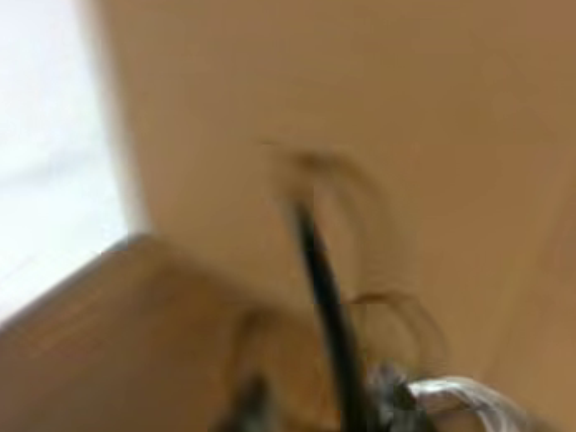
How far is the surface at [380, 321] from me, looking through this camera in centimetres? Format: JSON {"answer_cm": 47.7}
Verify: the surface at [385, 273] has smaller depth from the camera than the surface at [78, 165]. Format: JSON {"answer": true}
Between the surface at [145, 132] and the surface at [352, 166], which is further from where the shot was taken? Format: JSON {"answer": "surface at [145, 132]"}
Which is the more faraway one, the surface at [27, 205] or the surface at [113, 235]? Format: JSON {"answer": "surface at [113, 235]"}
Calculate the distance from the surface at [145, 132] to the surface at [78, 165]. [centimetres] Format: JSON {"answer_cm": 7.0}
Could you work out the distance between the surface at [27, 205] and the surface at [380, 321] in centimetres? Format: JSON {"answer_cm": 33.3}
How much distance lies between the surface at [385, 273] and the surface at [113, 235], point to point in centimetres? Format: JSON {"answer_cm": 30.8}
